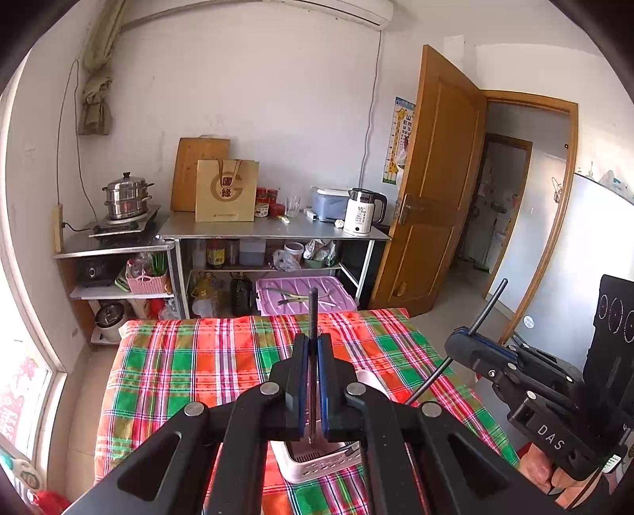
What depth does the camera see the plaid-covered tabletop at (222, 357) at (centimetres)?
about 46.4 cm
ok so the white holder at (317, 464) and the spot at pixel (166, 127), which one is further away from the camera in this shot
the spot at pixel (166, 127)
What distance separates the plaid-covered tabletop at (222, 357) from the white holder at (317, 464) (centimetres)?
about 30.4 cm
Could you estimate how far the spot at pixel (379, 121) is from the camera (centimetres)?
about 138.3 cm
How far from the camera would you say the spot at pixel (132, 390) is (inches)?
about 12.9 in
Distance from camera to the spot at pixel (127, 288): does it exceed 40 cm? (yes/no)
yes
